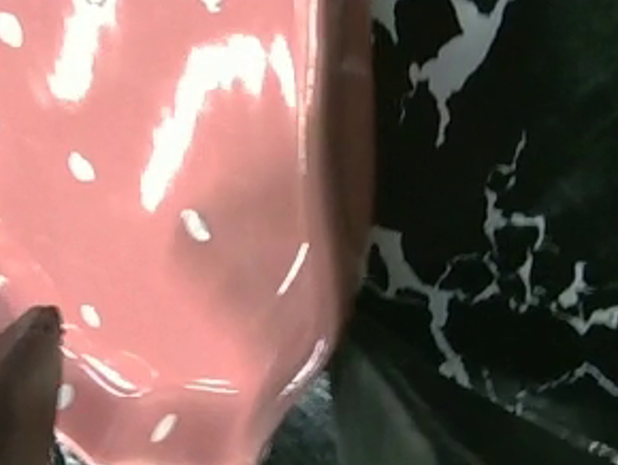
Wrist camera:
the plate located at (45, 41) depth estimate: 16.2 cm
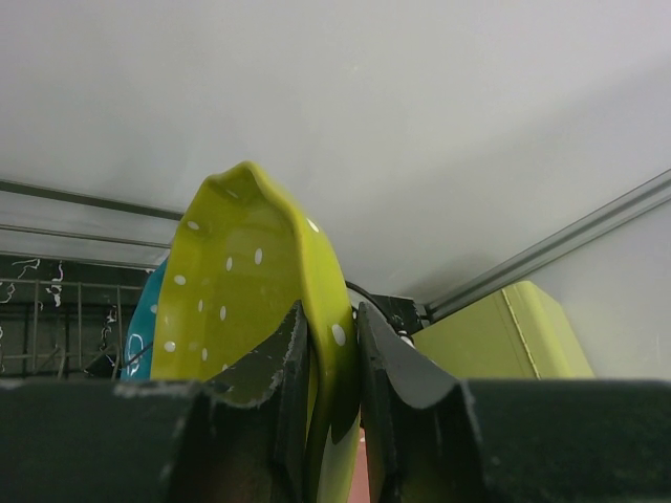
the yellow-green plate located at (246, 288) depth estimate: 21.5 cm
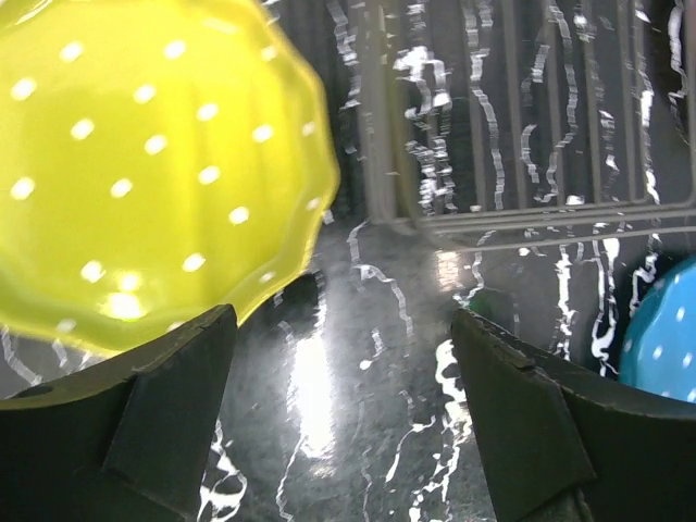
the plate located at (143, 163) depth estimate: 21.8 cm
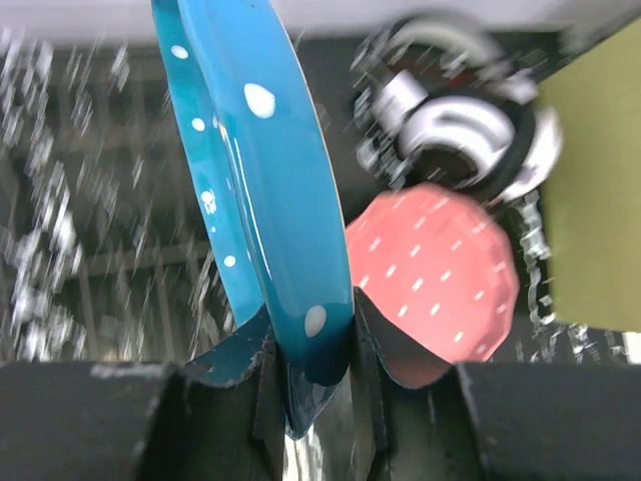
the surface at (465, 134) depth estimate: 33.8 cm
